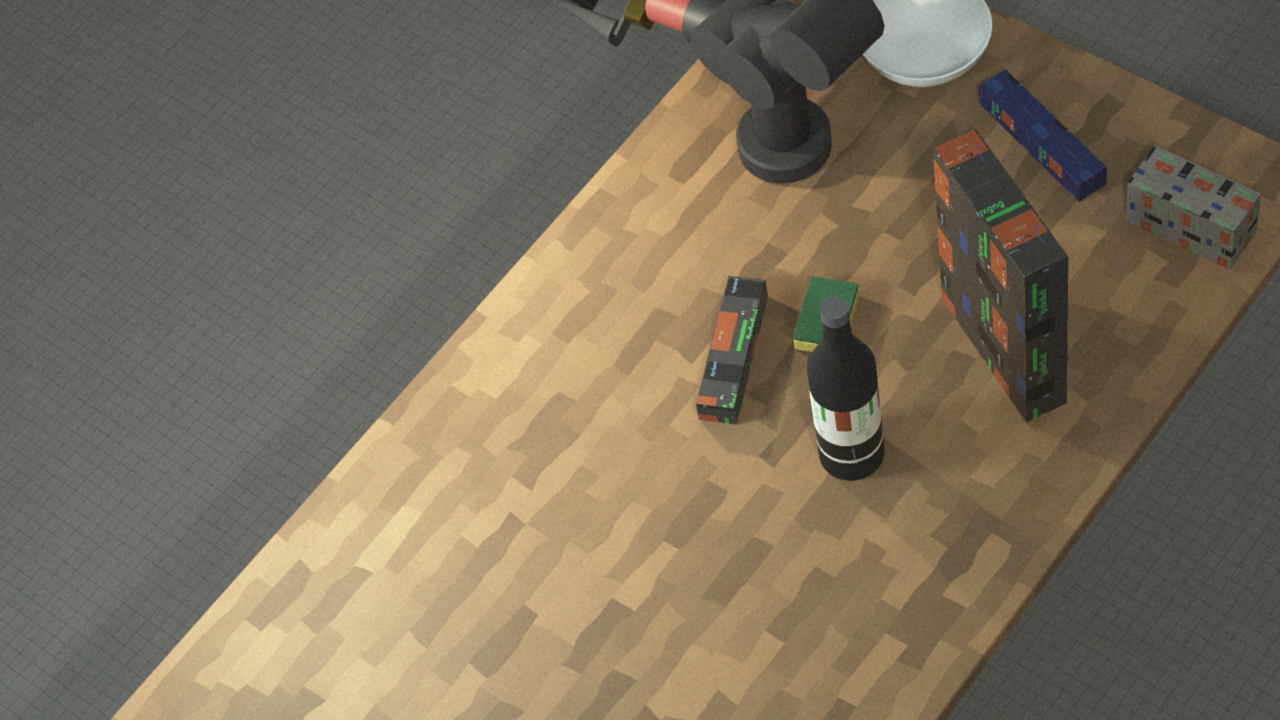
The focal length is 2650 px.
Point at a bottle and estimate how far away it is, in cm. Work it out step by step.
Position in the image: (845, 398)
Edges: (810, 392), (877, 384)
Apparent span = sqrt((877 - 810)^2 + (392 - 384)^2) = 67 px
True span: about 7.3 cm
Depth = focal length * true span / apparent span = 2650 * 7.3 / 67 = 288.7 cm
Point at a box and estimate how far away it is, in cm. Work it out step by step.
Position in the image: (1002, 274)
Edges: (934, 173), (1066, 368)
Apparent span = sqrt((1066 - 934)^2 + (368 - 173)^2) = 235 px
True span: about 26.7 cm
Depth = focal length * true span / apparent span = 2650 * 26.7 / 235 = 301.1 cm
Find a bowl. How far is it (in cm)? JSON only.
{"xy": [930, 40], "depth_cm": 335.9}
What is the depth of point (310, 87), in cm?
436.0
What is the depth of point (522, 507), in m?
3.069
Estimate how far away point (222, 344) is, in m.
4.101
